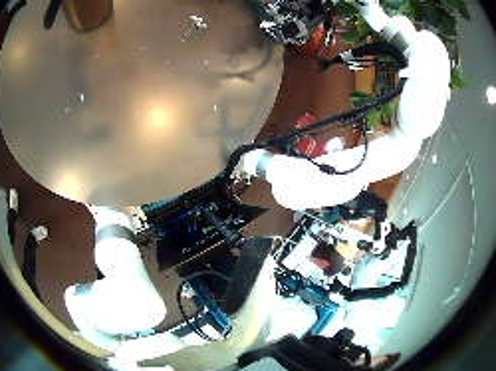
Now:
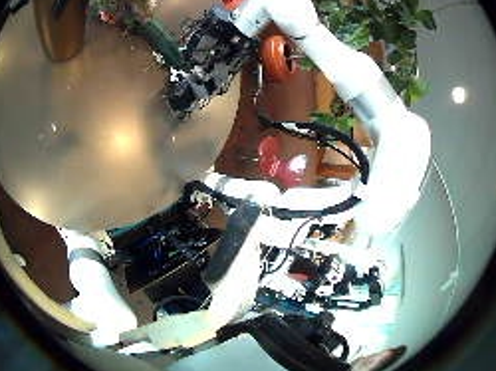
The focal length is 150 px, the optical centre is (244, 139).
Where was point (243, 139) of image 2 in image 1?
[279, 117]
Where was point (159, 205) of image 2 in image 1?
[199, 179]
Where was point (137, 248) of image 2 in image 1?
[172, 222]
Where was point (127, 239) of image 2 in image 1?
[162, 213]
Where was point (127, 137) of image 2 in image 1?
[167, 106]
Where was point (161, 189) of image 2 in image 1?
[202, 162]
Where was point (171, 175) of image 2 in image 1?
[213, 148]
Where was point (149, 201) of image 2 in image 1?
[189, 174]
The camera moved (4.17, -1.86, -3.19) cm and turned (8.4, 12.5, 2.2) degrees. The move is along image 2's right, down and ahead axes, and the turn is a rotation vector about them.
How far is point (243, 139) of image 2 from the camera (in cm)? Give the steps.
In image 1: (279, 117)
Lens distortion: small
Corrected for the turn = (279, 117) rotated by (-8.4, -12.5, -2.2) degrees = (245, 139)
Shift in x = 245 - 243 = 2 px, too small to triangulate
Depth by eye ~ 192.4 cm
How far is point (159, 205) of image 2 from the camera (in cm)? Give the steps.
In image 1: (199, 179)
Lens distortion: too large to triangulate
Depth by eye ~ 36.2 cm
